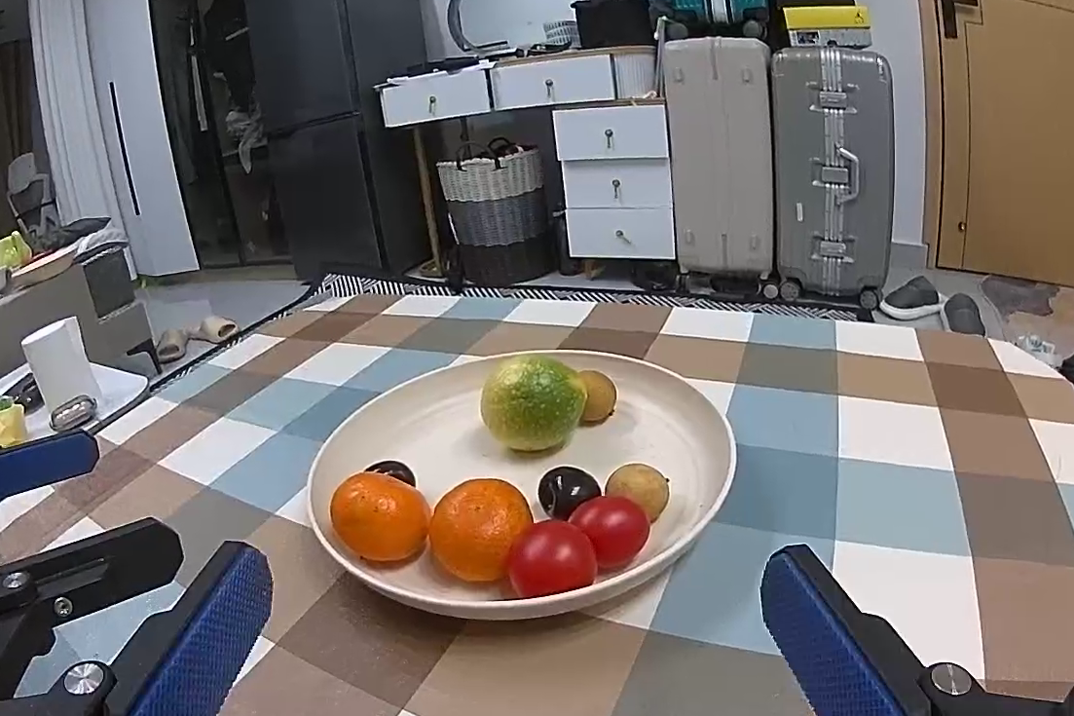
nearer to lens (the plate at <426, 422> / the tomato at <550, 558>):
The tomato.
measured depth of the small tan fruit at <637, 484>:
23.9 cm.
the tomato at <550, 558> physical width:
3.1 cm.
